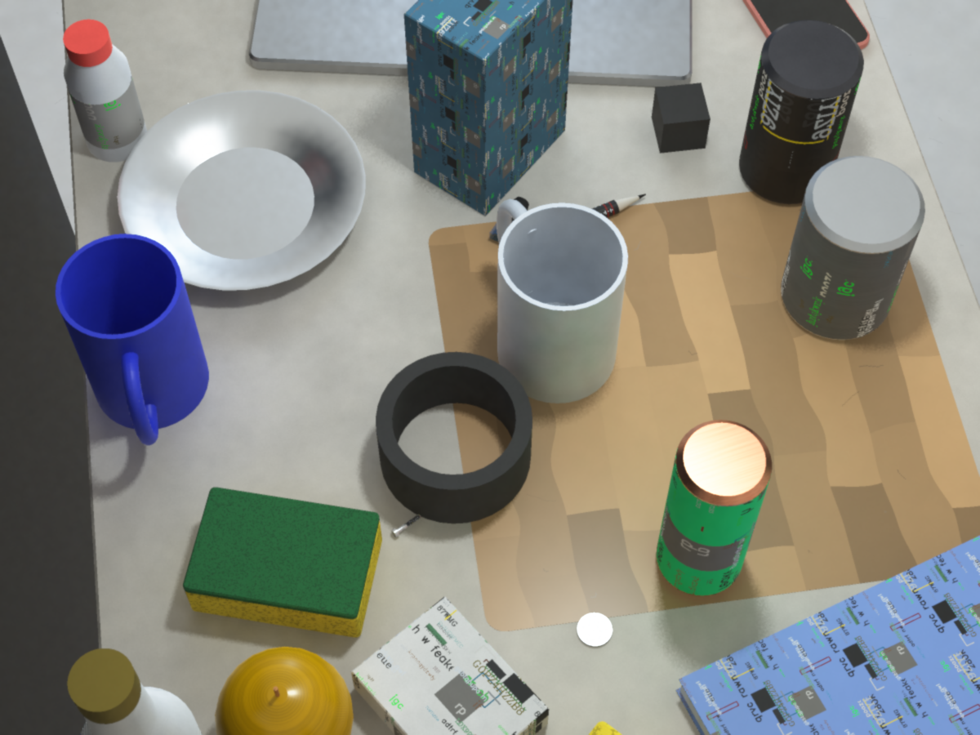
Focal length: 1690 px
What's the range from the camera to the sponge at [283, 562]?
Its depth is about 0.999 meters.
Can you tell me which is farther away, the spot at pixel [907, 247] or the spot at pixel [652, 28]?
The farther one is the spot at pixel [652, 28].
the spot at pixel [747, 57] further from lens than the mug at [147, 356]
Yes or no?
yes
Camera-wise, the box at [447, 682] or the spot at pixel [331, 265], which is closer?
The box at [447, 682] is closer to the camera.
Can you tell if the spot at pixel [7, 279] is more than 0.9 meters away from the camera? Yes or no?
yes
